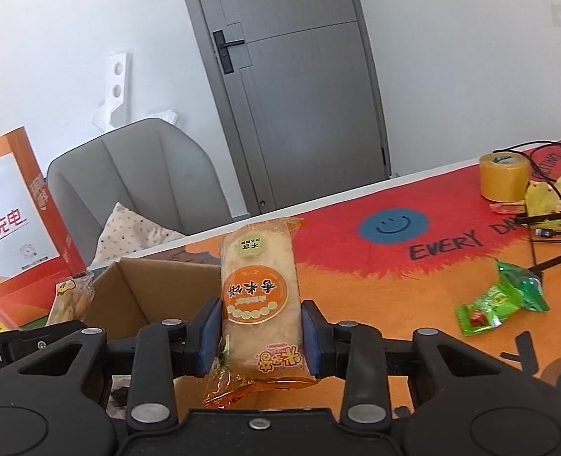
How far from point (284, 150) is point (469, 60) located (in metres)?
1.187

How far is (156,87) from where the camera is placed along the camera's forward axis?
1761mm

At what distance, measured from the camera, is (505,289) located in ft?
0.930

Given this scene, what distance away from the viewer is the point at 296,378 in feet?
0.382

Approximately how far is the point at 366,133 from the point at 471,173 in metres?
1.554

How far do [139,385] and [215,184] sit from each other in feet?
3.129

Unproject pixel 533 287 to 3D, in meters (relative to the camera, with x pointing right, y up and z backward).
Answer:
(0.223, -0.054, -0.266)

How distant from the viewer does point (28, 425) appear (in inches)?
1.73

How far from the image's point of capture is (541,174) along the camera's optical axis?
488mm

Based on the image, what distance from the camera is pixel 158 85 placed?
1759 millimetres

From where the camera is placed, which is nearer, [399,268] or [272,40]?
[399,268]

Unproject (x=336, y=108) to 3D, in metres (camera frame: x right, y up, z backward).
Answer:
(0.315, 0.656, -1.946)

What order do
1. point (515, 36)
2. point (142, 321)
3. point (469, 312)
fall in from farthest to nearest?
point (515, 36)
point (142, 321)
point (469, 312)

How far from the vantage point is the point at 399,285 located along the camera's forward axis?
14.84 inches

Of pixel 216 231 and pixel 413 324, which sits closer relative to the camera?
pixel 413 324

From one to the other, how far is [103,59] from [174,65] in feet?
1.313

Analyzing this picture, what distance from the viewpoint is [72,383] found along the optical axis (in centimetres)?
6.1
